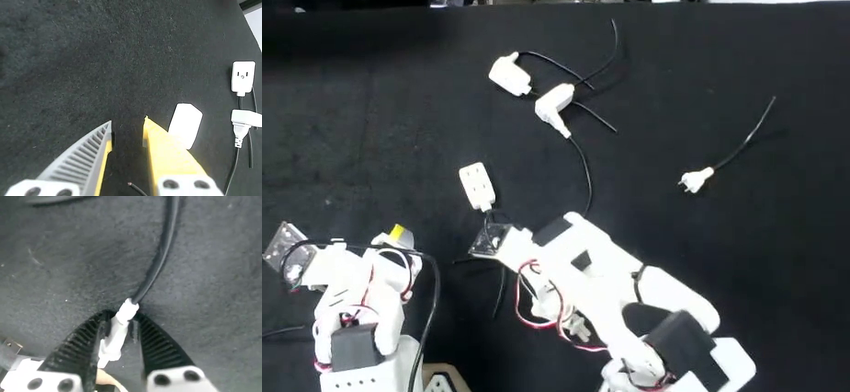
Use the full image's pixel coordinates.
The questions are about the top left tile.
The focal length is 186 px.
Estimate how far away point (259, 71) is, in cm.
37.1
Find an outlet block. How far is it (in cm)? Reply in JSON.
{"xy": [243, 79], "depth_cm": 29.2}
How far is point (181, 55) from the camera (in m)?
0.247
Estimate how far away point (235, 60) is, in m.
0.324
